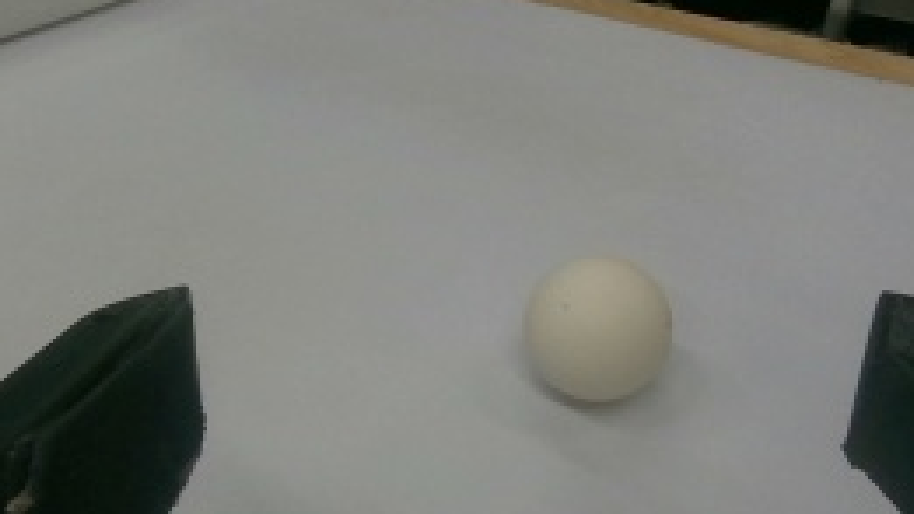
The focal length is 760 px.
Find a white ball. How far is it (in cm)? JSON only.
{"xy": [600, 316], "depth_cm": 19.7}
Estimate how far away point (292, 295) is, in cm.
25.8
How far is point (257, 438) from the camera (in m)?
0.21
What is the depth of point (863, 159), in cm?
32.8
